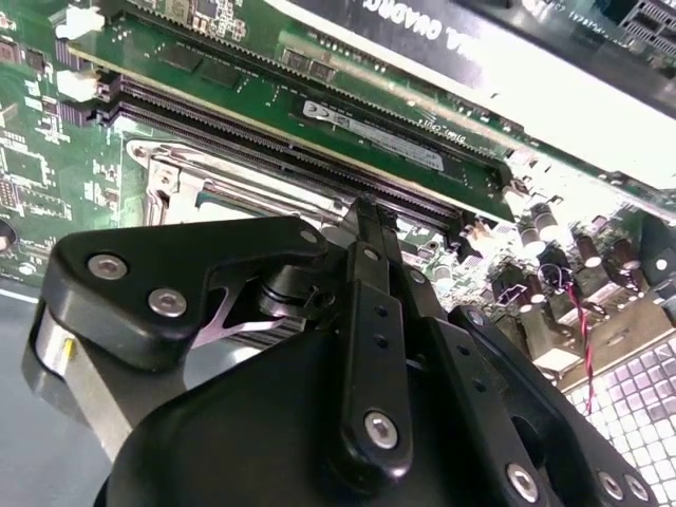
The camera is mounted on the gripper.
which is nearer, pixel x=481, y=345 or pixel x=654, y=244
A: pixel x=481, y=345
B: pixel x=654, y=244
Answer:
A
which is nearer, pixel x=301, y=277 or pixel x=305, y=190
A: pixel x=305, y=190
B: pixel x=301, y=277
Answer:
B
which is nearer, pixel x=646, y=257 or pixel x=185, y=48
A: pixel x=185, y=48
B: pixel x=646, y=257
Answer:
A
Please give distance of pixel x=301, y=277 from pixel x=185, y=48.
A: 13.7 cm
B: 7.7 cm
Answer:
B
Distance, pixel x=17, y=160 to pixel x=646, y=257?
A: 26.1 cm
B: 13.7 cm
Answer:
A
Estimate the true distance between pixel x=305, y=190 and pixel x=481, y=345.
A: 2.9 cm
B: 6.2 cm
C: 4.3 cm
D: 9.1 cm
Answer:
D
